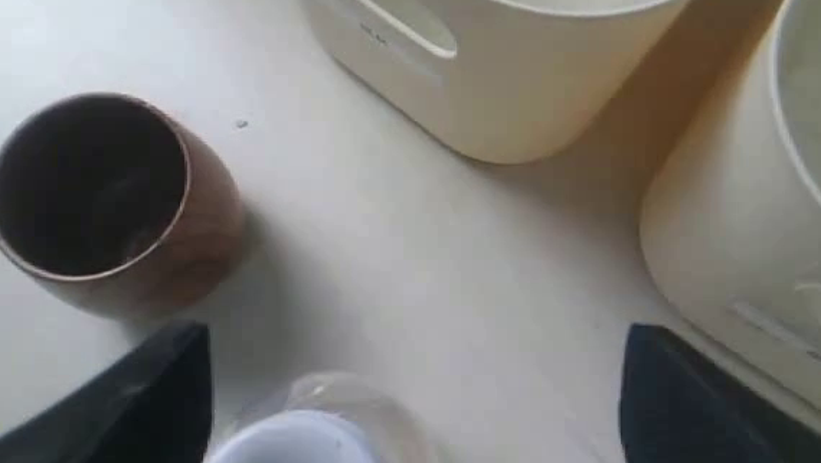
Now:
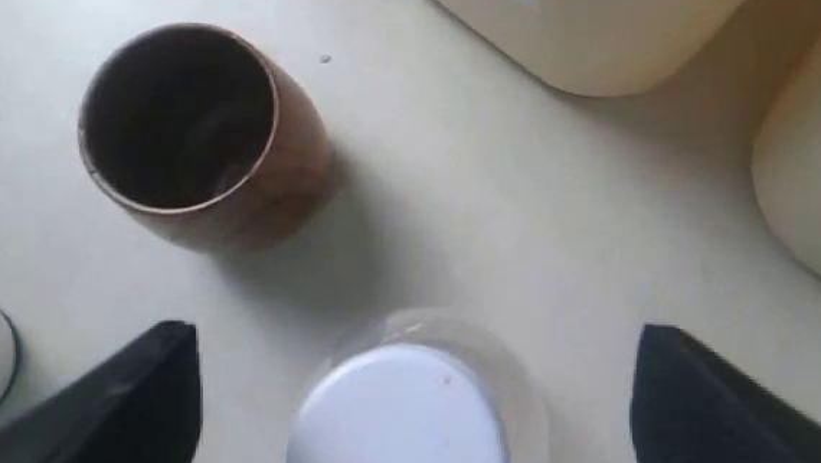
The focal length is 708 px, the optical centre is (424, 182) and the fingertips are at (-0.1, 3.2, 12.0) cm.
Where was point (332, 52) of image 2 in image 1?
[248, 118]
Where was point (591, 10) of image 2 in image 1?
[488, 90]
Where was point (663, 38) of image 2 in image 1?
[554, 114]
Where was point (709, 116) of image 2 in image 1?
[602, 182]
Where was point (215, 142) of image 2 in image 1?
[126, 207]
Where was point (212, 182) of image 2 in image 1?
[121, 248]
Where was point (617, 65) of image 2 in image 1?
[516, 137]
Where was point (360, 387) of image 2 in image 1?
[260, 451]
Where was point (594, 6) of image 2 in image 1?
[490, 86]
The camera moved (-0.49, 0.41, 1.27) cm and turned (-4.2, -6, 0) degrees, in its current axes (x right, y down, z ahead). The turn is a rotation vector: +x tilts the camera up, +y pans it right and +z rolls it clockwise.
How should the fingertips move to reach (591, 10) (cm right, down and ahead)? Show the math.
Same point in image 1: (488, 90)
Lens distortion: small
Corrected for the turn = (488, 90) rotated by (4.2, 6, 0) degrees = (565, 35)
Parallax in x = 565 − 591 = -26 px
Pixels from centre = 565 − 424 = 141 px
Depth = (focal length × move right − pixels from centre × move ahead) / parallax = (708 × (-0.49) − 141 × 1.27) / (-26) = (-346.92 − 179.07) / (-26) = -525.99 / (-26) = 20.2 cm
Right of the camera = (x − centre x) × depth / focal length = (591 − 424) × 20.2 / 708 = 4.8 cm
Down from the camera = (y − centre y) × depth / focal length = (10 − 182) × 20.2 / 708 = -4.9 cm
Offset = (right, down, depth) − fingertips = (4.8, -4.9, 20.2) − (-0.1, 3.2, 12.0) = (4.9, -8.1, 8.2) cm
Is that point where the fingertips would close? no
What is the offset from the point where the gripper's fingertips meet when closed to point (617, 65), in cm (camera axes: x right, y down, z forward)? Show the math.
Same point in image 1: (516, 137)
Lens distortion: small
Corrected for the turn = (516, 137) rotated by (4.2, 6, 0) degrees = (594, 83)
Parallax in x = 594 − 617 = -23 px
Pixels from centre = 594 − 424 = 170 px
Depth = (focal length × move right − pixels from centre × move ahead) / parallax = (708 × (-0.49) − 170 × 1.27) / (-23) = (-346.92 − 215.9) / (-23) = -562.82 / (-23) = 24.5 cm
Right of the camera = (x − centre x) × depth / focal length = (617 − 424) × 24.5 / 708 = 6.7 cm
Down from the camera = (y − centre y) × depth / focal length = (65 − 182) × 24.5 / 708 = -4.0 cm
Offset = (right, down, depth) − fingertips = (6.7, -4.0, 24.5) − (-0.1, 3.2, 12.0) = (6.8, -7.2, 12.5) cm
Is that point where the fingertips would close? no
